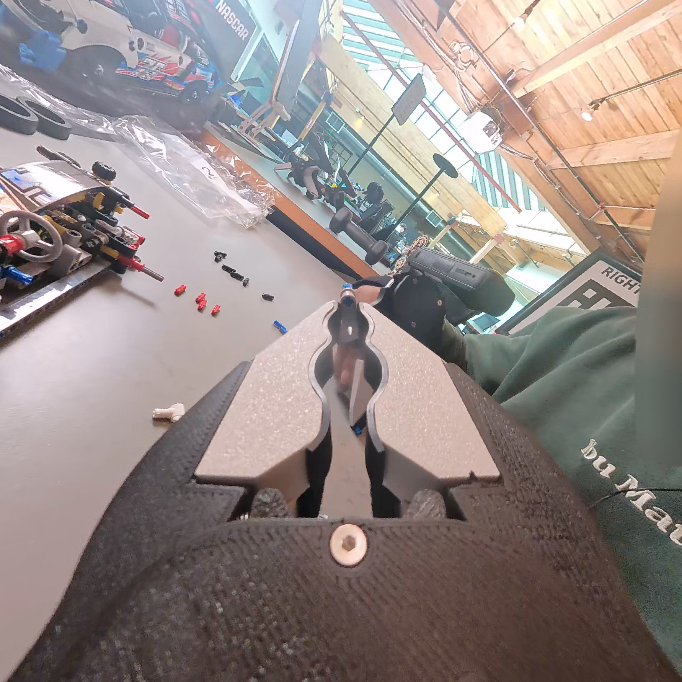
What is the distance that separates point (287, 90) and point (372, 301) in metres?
1.117

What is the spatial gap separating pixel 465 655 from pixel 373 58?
6.424m

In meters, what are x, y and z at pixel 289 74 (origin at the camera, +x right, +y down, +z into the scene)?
(-0.169, -0.893, 1.015)

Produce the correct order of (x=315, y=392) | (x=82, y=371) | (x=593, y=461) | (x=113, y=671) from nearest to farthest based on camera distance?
(x=113, y=671), (x=315, y=392), (x=82, y=371), (x=593, y=461)

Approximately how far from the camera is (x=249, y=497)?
0.207ft

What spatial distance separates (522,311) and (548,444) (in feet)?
2.013

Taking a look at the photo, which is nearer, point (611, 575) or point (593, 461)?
point (611, 575)

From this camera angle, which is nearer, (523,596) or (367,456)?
(523,596)

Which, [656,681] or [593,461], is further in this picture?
[593,461]

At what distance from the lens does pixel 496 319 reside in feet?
12.820

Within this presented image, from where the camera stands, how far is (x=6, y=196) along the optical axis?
154 mm

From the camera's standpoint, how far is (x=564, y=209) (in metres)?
4.798

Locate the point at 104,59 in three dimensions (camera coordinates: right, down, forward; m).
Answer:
(-0.317, -0.379, 0.415)

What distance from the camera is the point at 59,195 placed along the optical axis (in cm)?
17.3

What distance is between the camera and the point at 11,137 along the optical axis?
28.2 centimetres

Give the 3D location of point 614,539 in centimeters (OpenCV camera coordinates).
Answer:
(18.8, 13.6, 20.9)

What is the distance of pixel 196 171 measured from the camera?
50.1cm

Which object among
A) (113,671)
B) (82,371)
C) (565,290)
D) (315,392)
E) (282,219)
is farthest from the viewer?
(565,290)

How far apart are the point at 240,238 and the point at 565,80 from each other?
4.879 meters

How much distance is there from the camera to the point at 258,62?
1.043 m

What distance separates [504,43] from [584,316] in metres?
5.060

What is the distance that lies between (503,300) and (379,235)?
3887mm

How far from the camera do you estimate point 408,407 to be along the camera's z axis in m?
0.081
